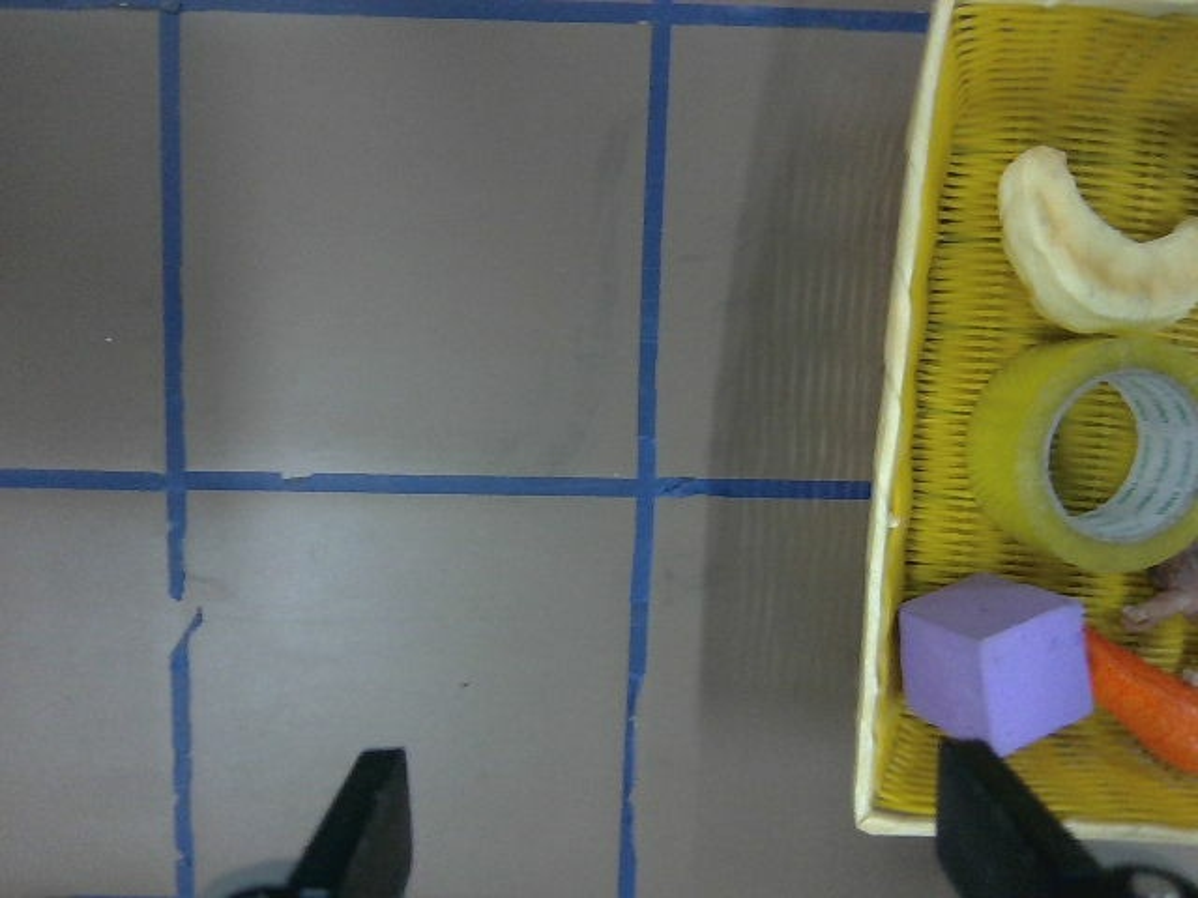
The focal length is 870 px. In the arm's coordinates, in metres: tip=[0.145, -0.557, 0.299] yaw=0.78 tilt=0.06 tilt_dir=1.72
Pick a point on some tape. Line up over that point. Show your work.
Tape: at (1146, 522)
Going straight down, the gripper lands at: (610, 531)
Offset right in the picture ≈ 0.258 m
Offset up in the picture ≈ 0.005 m
Picture right, in the arm's axes = (cos(yaw), sin(yaw)) = (cos(0.78), sin(0.78)) = (0.711, 0.703)
Picture up, in the arm's axes = (-sin(yaw), cos(yaw)) = (-0.703, 0.711)
Move = offset right × picture right + offset up × picture up = 0.258 × (0.711, 0.703) + 0.005 × (-0.703, 0.711) = (0.180, 0.185) m
Target = tip + move = (0.145, -0.557) + (0.180, 0.185) = (0.325, -0.372) m
Length of the move = √(0.180² + 0.185²) = 0.258 m
Lined up before moving (within 0.02 m)? 0.258 ≥ 0.02, so no
